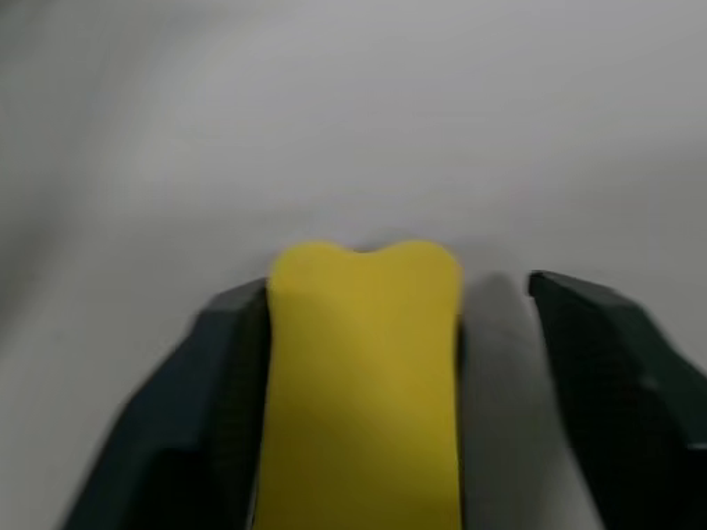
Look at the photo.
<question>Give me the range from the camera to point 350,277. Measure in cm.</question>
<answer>About 9.4 cm.</answer>
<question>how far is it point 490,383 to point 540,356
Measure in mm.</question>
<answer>Roughly 11 mm in a straight line.</answer>
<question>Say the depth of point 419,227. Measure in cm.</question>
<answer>Estimated at 11.2 cm.</answer>
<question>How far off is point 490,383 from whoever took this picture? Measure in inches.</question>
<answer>4.1 in, roughly.</answer>
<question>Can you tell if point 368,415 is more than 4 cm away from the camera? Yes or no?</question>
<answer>Yes</answer>
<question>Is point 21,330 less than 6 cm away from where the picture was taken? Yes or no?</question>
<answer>No</answer>
